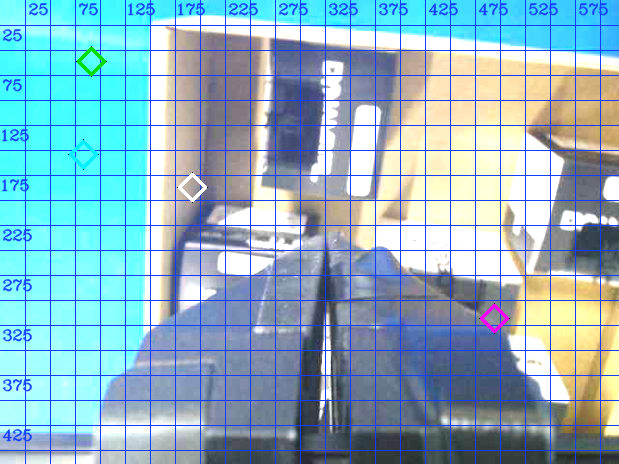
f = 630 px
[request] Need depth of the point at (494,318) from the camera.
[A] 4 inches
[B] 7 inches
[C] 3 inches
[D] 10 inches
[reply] D
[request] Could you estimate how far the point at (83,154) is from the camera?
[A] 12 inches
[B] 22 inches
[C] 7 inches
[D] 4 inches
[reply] A
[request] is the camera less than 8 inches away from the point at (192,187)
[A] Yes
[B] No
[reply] B
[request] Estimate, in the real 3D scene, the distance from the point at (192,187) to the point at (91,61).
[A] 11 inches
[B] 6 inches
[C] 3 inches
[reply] C
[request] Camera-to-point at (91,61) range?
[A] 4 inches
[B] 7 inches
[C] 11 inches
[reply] C
